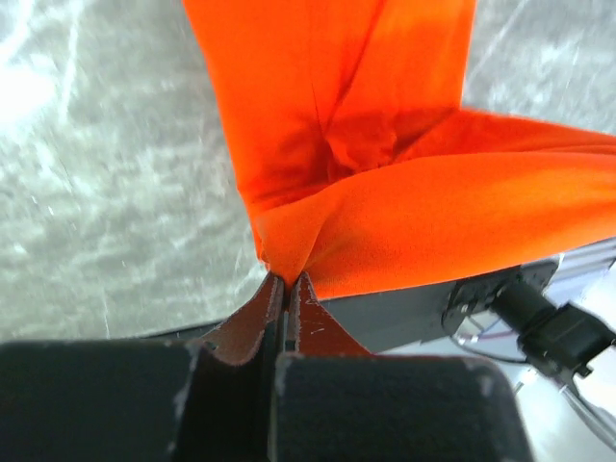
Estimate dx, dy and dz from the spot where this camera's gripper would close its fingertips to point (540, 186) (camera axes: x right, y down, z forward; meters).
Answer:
(0.104, -0.038, 0.008)

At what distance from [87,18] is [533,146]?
25.1cm

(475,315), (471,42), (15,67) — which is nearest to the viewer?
(15,67)

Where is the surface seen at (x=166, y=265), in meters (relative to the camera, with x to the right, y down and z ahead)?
(-0.106, 0.024, 0.286)

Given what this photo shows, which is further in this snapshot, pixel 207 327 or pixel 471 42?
pixel 207 327

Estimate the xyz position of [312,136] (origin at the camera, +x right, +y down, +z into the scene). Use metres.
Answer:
(0.004, -0.067, 0.258)

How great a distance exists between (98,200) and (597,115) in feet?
1.569

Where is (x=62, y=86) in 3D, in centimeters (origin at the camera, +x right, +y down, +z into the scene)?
(-12.8, -7.7, 19.5)

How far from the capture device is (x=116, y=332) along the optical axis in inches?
12.00

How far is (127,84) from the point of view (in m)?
0.207

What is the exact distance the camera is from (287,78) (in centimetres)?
23.1

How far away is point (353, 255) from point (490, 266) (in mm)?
60

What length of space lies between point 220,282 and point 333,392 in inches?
11.73

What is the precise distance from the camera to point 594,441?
79.5 centimetres

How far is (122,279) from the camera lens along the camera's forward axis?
0.912 ft

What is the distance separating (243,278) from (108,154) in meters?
0.149

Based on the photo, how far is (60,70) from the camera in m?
0.191

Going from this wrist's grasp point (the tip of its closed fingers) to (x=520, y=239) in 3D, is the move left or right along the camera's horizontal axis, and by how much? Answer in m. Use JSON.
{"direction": "right", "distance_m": 0.095}

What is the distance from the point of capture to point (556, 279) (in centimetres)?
60.0

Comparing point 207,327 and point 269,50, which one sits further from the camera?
point 207,327

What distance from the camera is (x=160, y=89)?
215 millimetres

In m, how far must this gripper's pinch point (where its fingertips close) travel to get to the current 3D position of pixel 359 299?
0.273

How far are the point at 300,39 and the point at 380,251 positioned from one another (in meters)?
0.148

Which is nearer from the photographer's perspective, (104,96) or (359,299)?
(104,96)

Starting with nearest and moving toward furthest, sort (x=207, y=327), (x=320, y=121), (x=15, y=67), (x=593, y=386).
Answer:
1. (x=15, y=67)
2. (x=320, y=121)
3. (x=207, y=327)
4. (x=593, y=386)

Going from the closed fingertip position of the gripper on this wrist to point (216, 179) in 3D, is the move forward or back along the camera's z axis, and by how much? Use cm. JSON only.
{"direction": "forward", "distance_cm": 11.2}

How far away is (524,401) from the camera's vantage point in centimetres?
93.3
